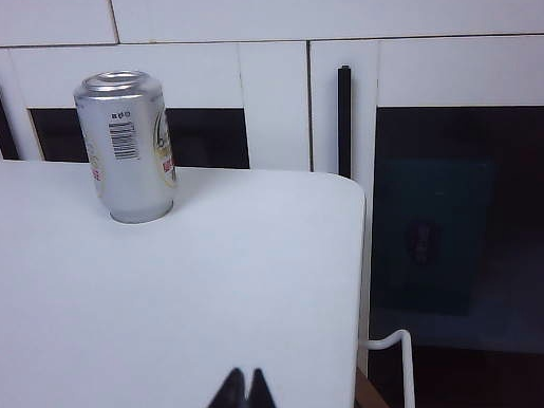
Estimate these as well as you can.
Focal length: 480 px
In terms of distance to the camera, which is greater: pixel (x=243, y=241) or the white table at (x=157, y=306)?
pixel (x=243, y=241)
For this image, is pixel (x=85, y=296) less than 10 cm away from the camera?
no
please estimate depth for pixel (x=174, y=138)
around 55.5 cm
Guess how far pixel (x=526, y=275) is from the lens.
around 57.4 cm
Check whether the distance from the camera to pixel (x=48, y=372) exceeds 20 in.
no
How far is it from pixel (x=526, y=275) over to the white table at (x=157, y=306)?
around 45.9 cm
